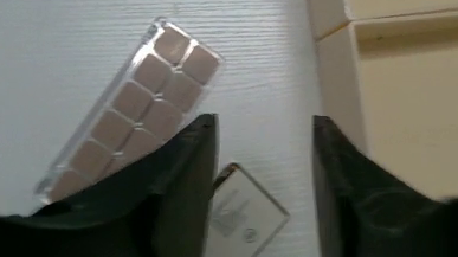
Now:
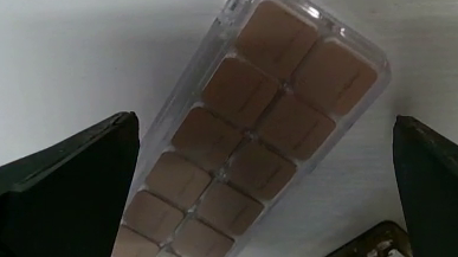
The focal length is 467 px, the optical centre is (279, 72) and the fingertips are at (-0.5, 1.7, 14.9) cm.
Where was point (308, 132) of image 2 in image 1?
[187, 93]
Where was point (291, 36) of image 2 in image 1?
[179, 42]
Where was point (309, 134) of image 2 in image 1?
[188, 94]
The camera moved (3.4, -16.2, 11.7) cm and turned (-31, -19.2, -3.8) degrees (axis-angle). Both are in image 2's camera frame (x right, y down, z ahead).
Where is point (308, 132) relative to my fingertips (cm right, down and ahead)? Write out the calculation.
In image 1: (187, 93)
Lens distortion: small
With the camera's turn undone = (187, 93) rotated by (31, 19.2, 3.8) degrees = (356, -184)
Parallax in y = -184 − 132 = -316 px
Pixels from centre = -184 − 72 = -256 px
Depth = (focal length × move down − pixels from centre × move ahead) ÷ parallax = (467 × (-16.2) − (-256) × 11.7) ÷ (-316) = (-7565.4 − (-2995.2)) ÷ (-316) = -4570.2 ÷ (-316) = 14.5 cm
Right of the camera = (x − centre x) × depth ÷ focal length = (308 − 279) × 14.5 ÷ 467 = 0.9 cm
Down from the camera = (y − centre y) × depth ÷ focal length = (132 − 72) × 14.5 ÷ 467 = 1.9 cm
From the fingertips = (right, down, depth) − fingertips = (0.9, 1.9, 14.5) − (-0.5, 1.7, 14.9) = (1.4, 0.2, -0.4) cm
Is that point where the fingertips would close? yes
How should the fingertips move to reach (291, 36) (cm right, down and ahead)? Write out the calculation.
In image 1: (179, 42)
Lens distortion: small
With the camera's turn undone = (179, 42) rotated by (31, 19.2, 3.8) degrees = (350, -253)
Parallax in y = -253 − 36 = -289 px
Pixels from centre = -253 − 72 = -325 px
Depth = (focal length × move down − pixels from centre × move ahead) ÷ parallax = (467 × (-16.2) − (-325) × 11.7) ÷ (-289) = (-7565.4 − (-3802.5)) ÷ (-289) = -3762.9 ÷ (-289) = 13.0 cm
Right of the camera = (x − centre x) × depth ÷ focal length = (291 − 279) × 13.0 ÷ 467 = 0.3 cm
Down from the camera = (y − centre y) × depth ÷ focal length = (36 − 72) × 13.0 ÷ 467 = -1.0 cm
From the fingertips = (right, down, depth) − fingertips = (0.3, -1.0, 13.0) − (-0.5, 1.7, 14.9) = (0.8, -2.7, -1.9) cm
Is that point where the fingertips would close? no
